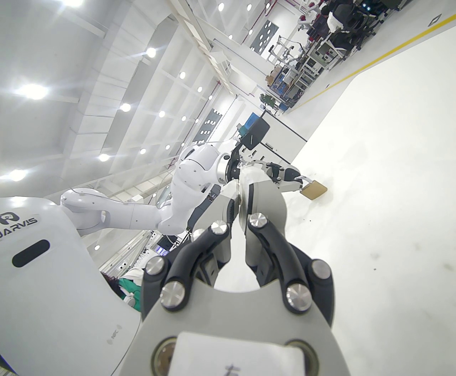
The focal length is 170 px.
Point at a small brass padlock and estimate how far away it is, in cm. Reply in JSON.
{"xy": [313, 189], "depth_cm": 35.5}
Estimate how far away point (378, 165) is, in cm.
25.5
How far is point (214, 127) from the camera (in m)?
6.535
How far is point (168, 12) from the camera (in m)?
3.215
